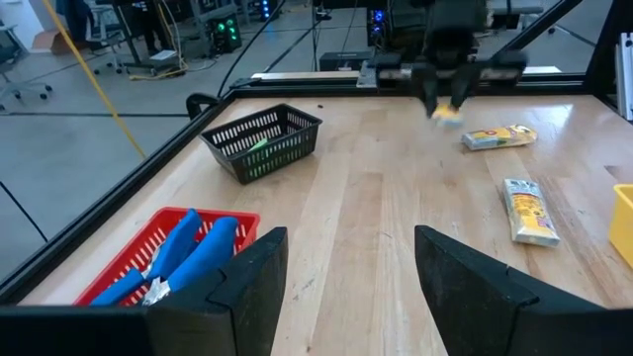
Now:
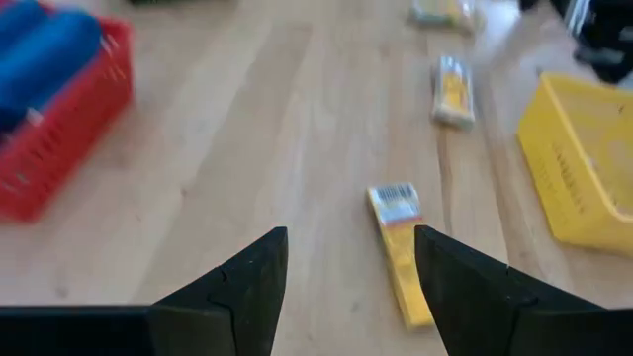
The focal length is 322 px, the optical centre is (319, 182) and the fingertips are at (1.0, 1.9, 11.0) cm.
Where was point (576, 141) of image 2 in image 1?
out of view
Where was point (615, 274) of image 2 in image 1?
out of view
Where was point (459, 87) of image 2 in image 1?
[532, 206]
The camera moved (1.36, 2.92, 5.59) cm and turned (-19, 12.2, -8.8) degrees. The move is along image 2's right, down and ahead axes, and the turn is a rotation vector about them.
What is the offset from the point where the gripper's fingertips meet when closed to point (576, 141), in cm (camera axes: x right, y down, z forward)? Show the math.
Match in image 1: out of view, so can't triangulate
Estimated depth ~ 22.9 cm
Right of the camera ~ 18.6 cm
Down from the camera ~ -2.9 cm
From the fingertips = (right, down, depth) - fingertips = (18.6, -2.9, 22.9) - (1.0, 1.9, 11.0) = (17.6, -4.8, 11.9) cm
Between the fingers? no
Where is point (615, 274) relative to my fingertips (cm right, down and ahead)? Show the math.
Match in image 1: out of view, so can't triangulate
Estimated depth ~ 24.2 cm
Right of the camera ~ 22.6 cm
Down from the camera ~ 7.0 cm
From the fingertips = (right, down, depth) - fingertips = (22.6, 7.0, 24.2) - (1.0, 1.9, 11.0) = (21.6, 5.1, 13.2) cm
Between the fingers? no
